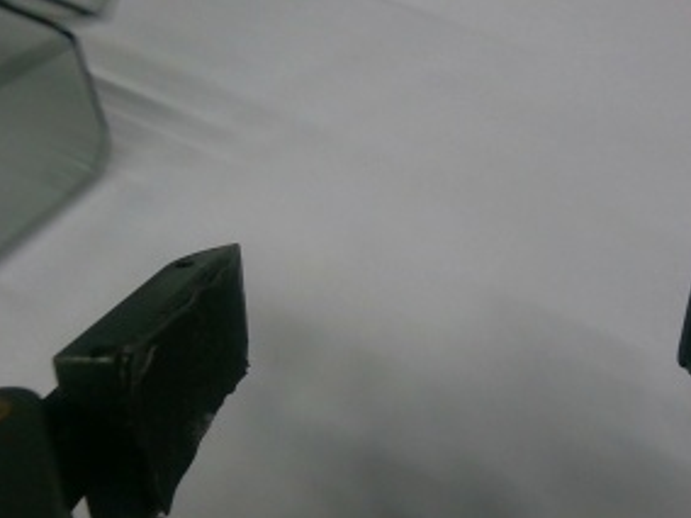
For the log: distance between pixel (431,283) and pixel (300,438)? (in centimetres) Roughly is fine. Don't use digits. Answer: six centimetres
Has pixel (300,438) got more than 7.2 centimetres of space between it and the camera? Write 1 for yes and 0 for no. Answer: 1
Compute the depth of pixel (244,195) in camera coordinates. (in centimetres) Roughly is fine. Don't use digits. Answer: eighteen centimetres
